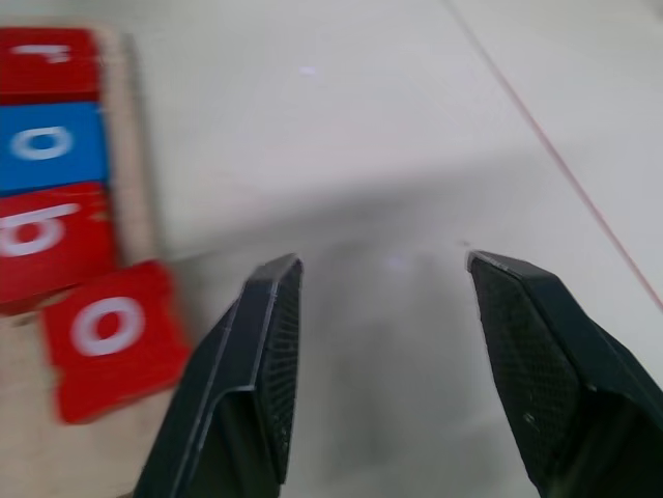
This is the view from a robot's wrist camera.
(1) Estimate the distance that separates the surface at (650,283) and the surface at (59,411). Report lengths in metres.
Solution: Approximately 0.195 m.
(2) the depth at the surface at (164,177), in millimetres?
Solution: Approximately 135 mm.
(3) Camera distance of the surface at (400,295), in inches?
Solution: Approximately 5.1 in.
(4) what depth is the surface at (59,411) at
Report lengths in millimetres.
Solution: Approximately 90 mm.
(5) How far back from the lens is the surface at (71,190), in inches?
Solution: Approximately 4.5 in.
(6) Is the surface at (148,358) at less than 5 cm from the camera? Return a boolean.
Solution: False
